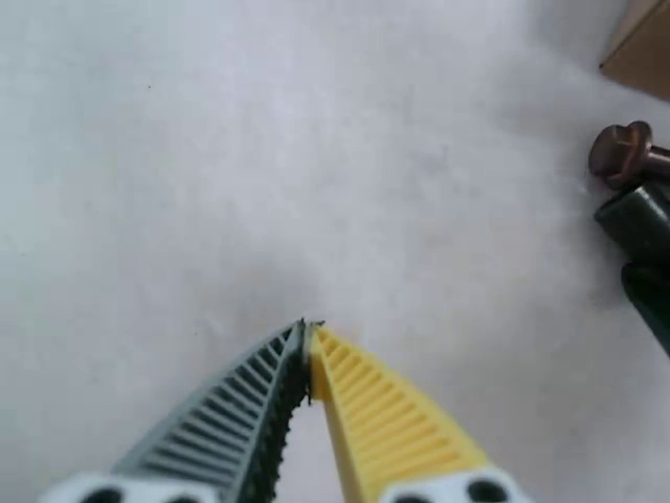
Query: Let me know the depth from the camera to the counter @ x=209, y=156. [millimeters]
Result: 168 mm
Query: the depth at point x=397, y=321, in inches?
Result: 6.1 in
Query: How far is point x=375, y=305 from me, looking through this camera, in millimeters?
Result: 155 mm
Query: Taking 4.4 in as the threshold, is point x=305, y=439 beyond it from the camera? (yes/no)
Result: yes
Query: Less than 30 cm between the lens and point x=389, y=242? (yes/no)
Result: yes
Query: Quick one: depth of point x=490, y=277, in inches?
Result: 6.1 in
